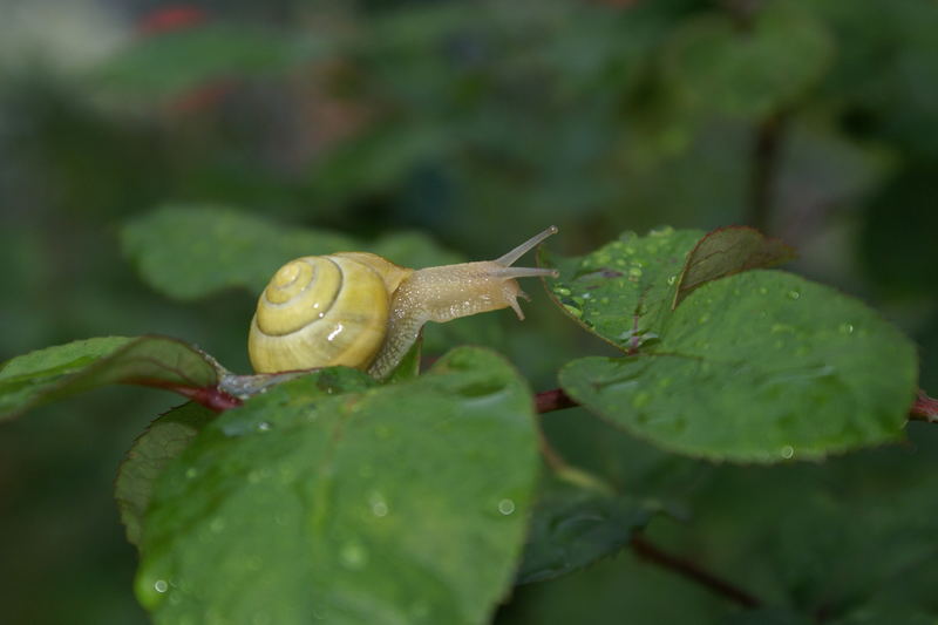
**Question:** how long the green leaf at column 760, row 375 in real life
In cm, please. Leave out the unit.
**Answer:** 4.6

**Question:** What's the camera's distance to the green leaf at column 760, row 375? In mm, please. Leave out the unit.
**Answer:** 172

